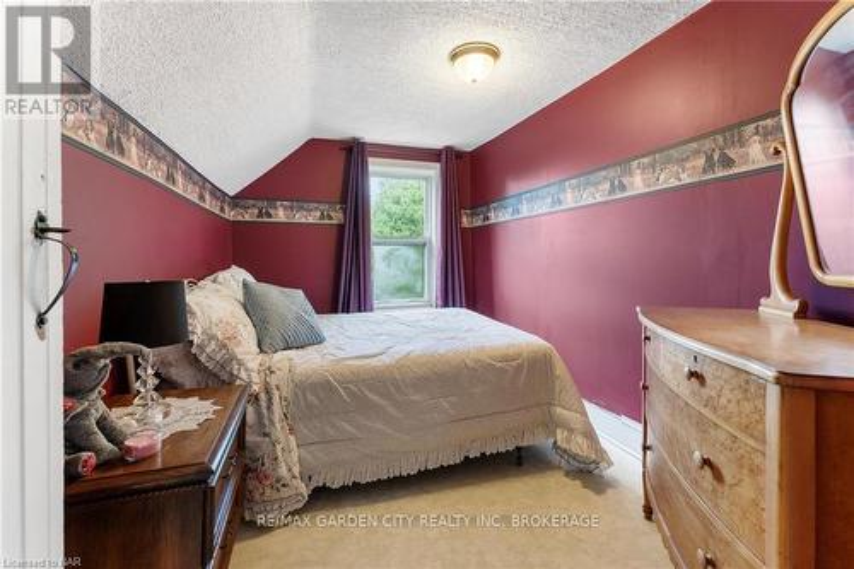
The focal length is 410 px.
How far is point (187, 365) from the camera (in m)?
1.610
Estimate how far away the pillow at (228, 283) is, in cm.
235.4
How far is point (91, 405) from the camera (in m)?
0.881
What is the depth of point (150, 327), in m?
1.175
